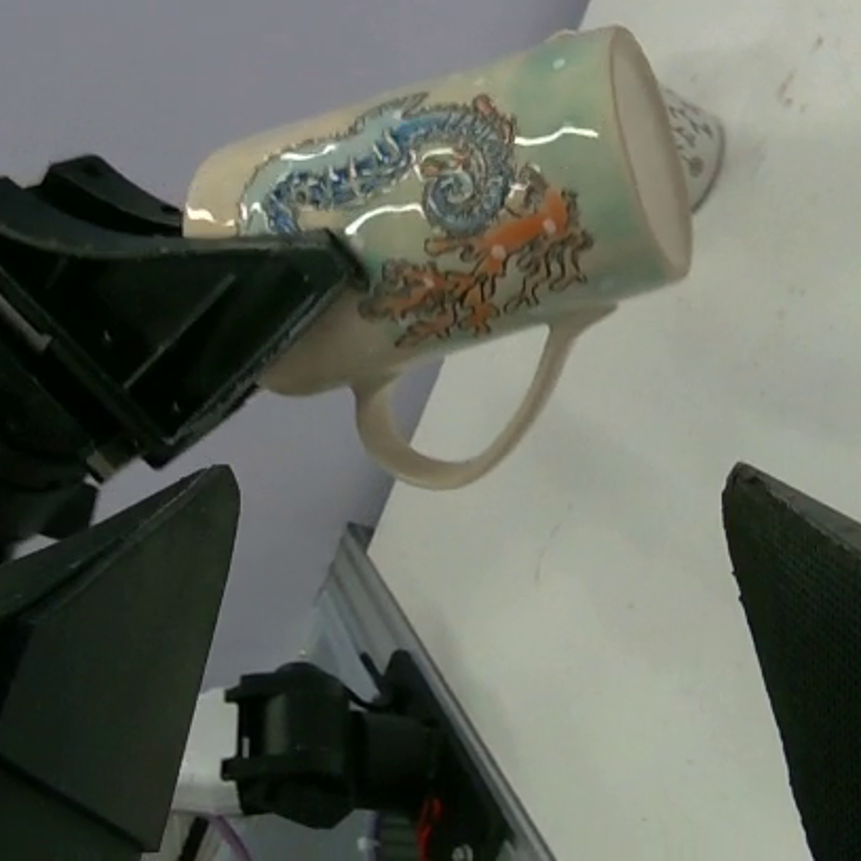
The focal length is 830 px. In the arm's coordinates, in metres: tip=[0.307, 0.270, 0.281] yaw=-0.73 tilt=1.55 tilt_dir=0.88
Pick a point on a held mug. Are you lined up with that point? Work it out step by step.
Held mug: pixel (467, 218)
Spot straight below the gripper: right of the picture
Error right in the picture ≈ -0.021 m
Error up in the picture ≈ 0.089 m
Picture right, in the arm's axes = (cos(yaw), sin(yaw)) = (cos(-0.73), sin(-0.73)) = (0.745, -0.667)
Picture up, in the arm's axes = (-sin(yaw), cos(yaw)) = (0.667, 0.745)
Move = error right × picture right + error up × picture up = -0.021 × (0.745, -0.667) + 0.089 × (0.667, 0.745) = (0.044, 0.080) m
Target = tip + move = (0.307, 0.270) + (0.044, 0.080) = (0.351, 0.350) m
Length of the move = √(0.044² + 0.080²) = 0.091 m
Lined up (within 0.02 m)? 0.091 ≥ 0.02, so no
